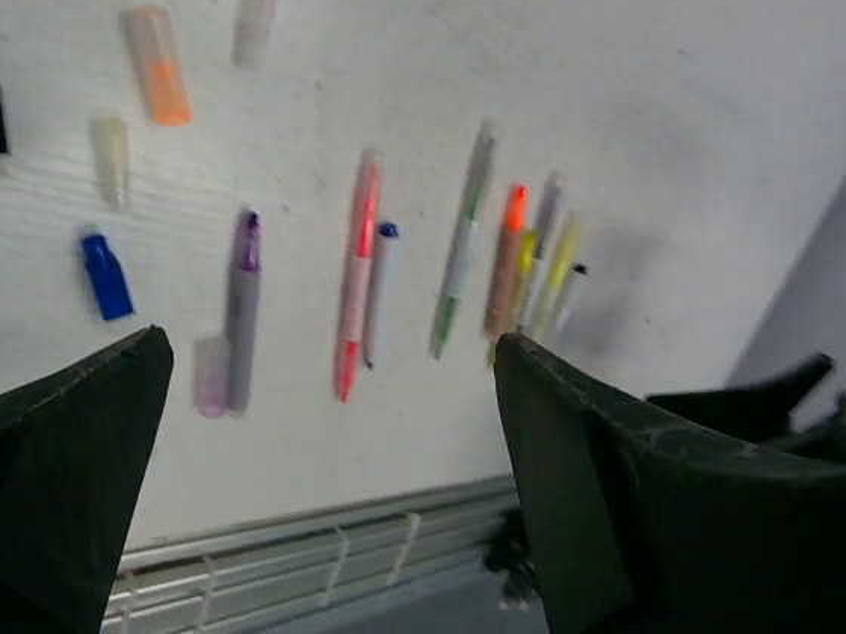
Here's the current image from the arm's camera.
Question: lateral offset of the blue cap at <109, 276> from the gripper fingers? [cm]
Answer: 8.7 cm to the left

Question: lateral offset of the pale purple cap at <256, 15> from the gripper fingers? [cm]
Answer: 3.2 cm to the left

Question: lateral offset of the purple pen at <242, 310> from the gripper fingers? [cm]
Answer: 4.5 cm to the left

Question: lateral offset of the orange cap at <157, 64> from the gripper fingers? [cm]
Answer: 6.3 cm to the left

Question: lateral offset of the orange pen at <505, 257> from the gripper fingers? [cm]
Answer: 9.7 cm to the right

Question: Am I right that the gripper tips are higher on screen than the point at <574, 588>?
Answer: yes

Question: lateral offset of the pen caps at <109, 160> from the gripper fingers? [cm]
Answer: 8.4 cm to the left

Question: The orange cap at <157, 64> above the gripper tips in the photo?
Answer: yes

